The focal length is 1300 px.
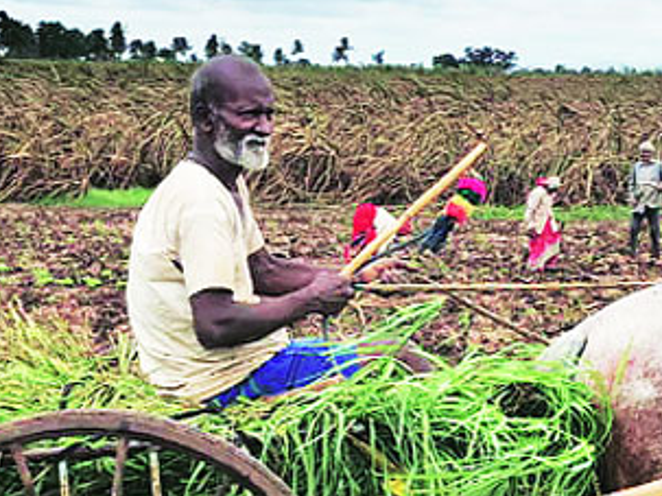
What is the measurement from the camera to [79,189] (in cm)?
2813

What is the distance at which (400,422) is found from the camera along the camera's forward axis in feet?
13.0

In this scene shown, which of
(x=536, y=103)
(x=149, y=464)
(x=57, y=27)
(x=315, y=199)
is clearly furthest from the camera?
(x=57, y=27)

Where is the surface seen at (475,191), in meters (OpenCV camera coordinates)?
(0.55, -0.22, 4.93)

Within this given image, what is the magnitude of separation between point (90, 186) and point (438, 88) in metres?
14.7

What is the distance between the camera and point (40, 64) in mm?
46402

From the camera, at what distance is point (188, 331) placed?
4.27 metres

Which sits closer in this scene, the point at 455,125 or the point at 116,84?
the point at 455,125

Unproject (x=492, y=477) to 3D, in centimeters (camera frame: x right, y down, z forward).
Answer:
(48, 68, 383)

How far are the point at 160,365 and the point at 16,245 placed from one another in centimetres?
1588

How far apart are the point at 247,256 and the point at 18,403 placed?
880 mm

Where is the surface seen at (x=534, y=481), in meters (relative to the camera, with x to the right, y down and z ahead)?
(0.63, 0.73, 4.00)

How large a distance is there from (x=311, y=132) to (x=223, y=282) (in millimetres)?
24775

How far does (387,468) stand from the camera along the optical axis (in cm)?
397

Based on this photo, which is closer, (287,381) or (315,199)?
(287,381)

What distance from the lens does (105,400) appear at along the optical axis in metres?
4.52

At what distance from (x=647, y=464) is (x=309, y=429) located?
1222 mm

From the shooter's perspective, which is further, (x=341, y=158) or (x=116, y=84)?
(x=116, y=84)

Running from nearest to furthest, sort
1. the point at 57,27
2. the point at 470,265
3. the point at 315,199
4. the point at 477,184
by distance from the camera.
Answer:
the point at 477,184
the point at 470,265
the point at 315,199
the point at 57,27

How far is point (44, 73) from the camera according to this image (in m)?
43.3

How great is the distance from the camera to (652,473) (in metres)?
4.30

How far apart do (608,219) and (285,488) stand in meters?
23.4

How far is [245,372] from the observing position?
430 cm
